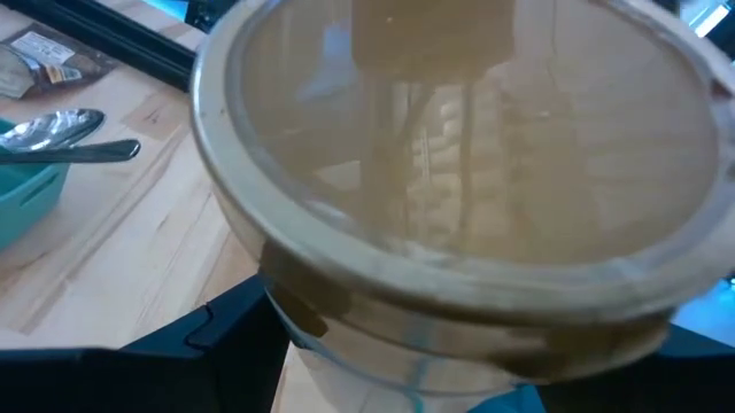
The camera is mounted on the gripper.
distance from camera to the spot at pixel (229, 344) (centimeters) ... 6
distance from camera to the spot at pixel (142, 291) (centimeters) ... 26
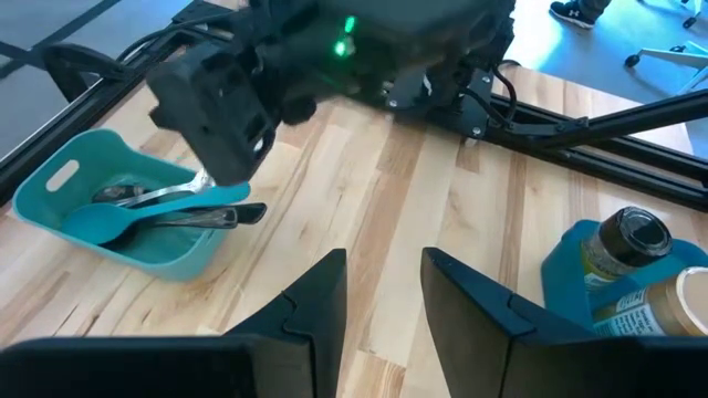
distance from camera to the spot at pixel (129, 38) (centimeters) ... 179
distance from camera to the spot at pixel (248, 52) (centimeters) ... 18
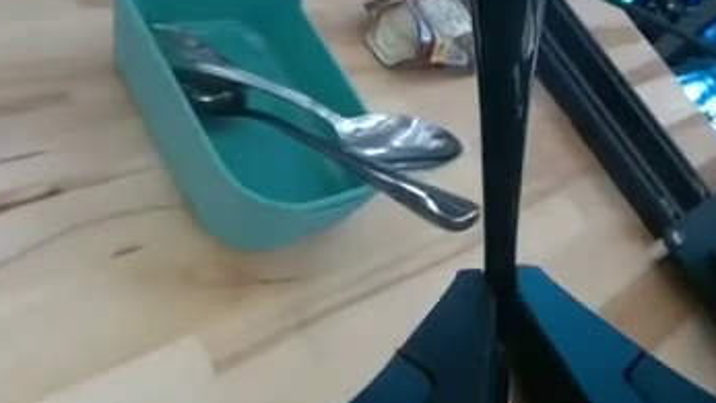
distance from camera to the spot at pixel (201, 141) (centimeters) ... 27
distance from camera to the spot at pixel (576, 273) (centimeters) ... 41
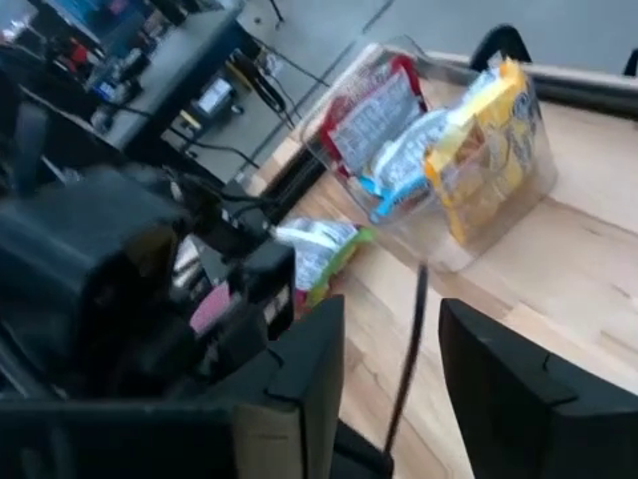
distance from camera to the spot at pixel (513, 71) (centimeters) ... 32
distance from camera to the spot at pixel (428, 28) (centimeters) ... 240
